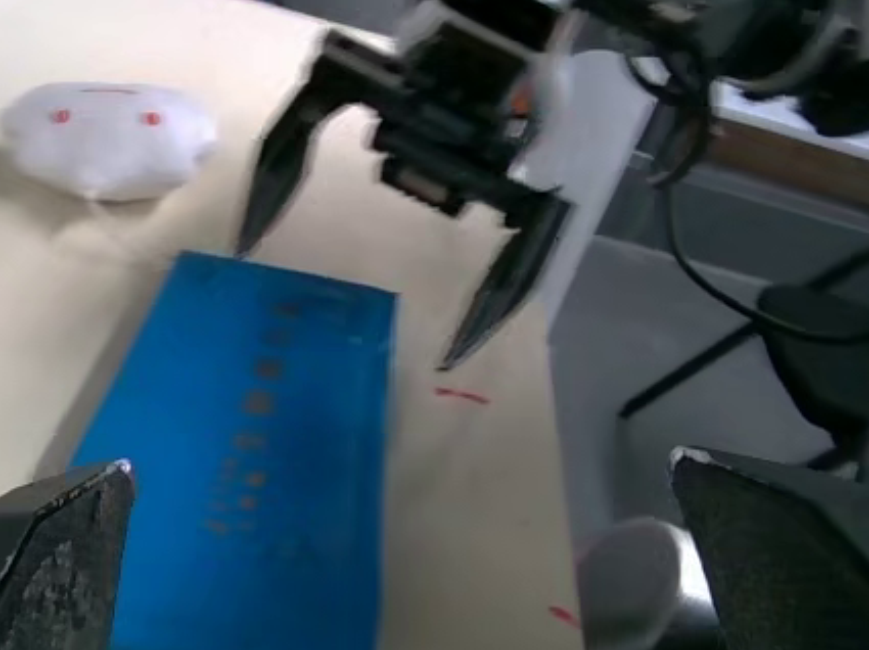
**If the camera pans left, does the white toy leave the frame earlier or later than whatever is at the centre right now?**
later

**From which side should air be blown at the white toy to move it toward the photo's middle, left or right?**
left

